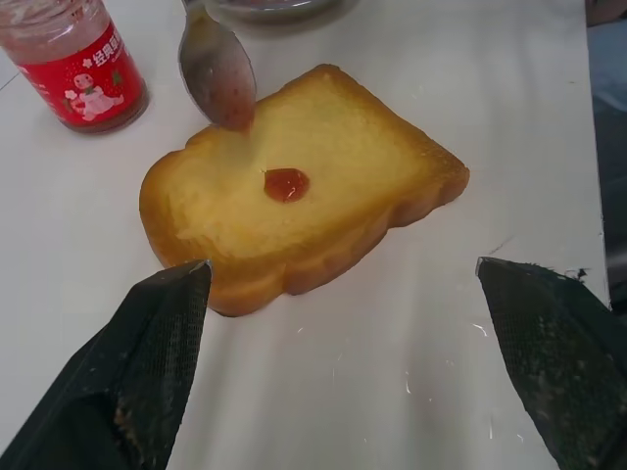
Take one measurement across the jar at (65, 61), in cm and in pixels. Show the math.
Physical size ≈ 5.3 cm
Edges: (30, 80), (117, 34)
Size in the image = √((117 - 30)² + (80 - 34)²) = 98 px
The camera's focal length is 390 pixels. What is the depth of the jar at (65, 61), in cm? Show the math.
Depth = focal length × physical size / size in the image = 390 × 5.3 / 98 = 21.1 cm
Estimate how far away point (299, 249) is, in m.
0.157
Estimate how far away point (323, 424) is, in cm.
14.1
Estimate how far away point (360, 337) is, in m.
0.157
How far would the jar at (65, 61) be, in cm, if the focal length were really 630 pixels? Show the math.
Depth = focal length × physical size / size in the image = 630 × 5.3 / 98 = 34.1 cm
